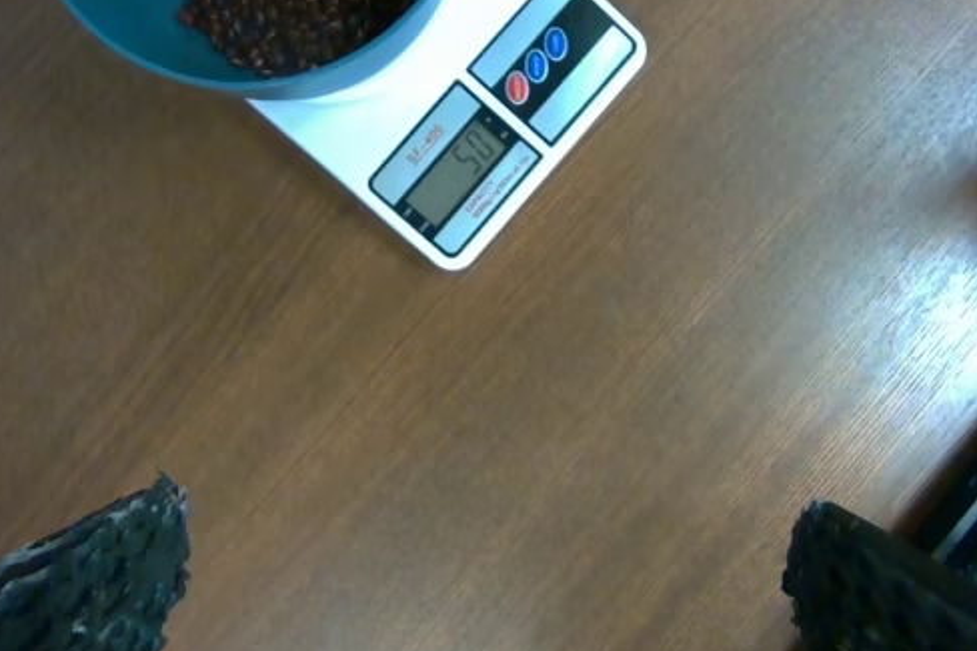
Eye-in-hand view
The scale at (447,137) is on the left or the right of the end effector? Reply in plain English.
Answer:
To grasp the scale at (447,137), the jaws have to slide left.
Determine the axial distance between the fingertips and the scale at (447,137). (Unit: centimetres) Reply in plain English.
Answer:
The axial distance from the jaws to the scale at (447,137) is 24.7 cm.
